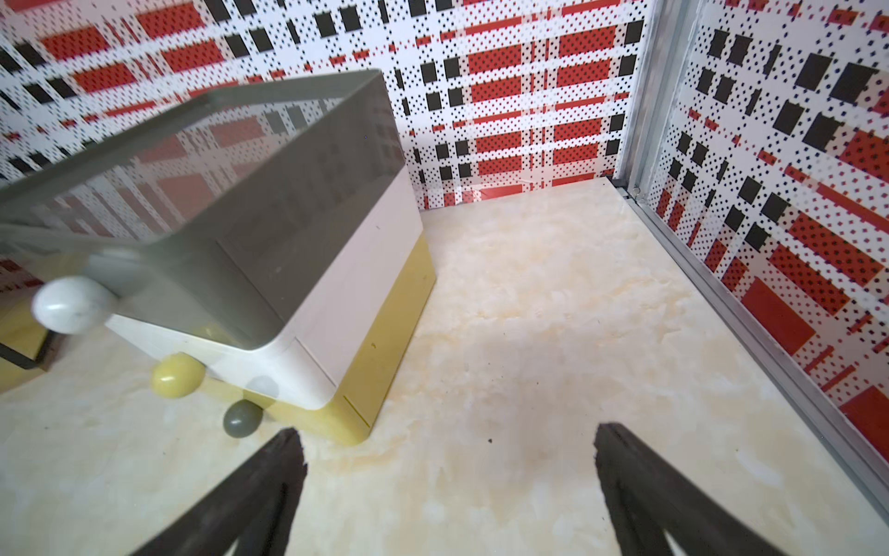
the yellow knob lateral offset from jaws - Left by 189 mm
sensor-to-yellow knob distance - 216 mm
